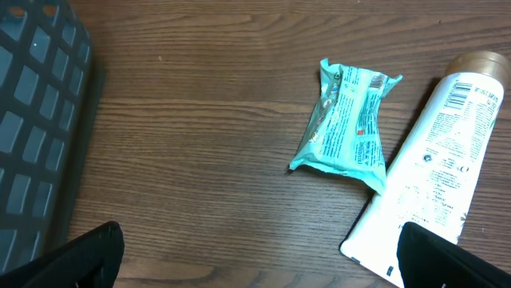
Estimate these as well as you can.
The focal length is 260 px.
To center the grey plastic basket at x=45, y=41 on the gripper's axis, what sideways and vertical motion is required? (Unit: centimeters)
16.2 cm left / 5.7 cm up
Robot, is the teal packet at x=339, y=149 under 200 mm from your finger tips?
yes
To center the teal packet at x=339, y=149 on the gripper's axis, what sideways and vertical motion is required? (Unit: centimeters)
7.0 cm right / 2.7 cm down
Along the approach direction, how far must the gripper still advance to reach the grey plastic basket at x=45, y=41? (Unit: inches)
approximately 5.5 in
